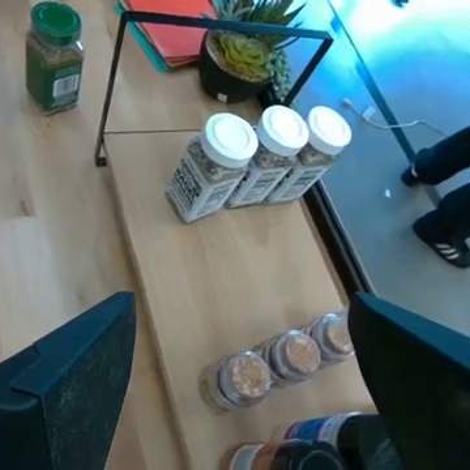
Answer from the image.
Since the green-capped jar won't move, the cap at pixel <227, 136> must go to the left in the image to meet it.
For the cap at pixel <227, 136> versus the green-capped jar in the camera frame, the vertical direction is down.
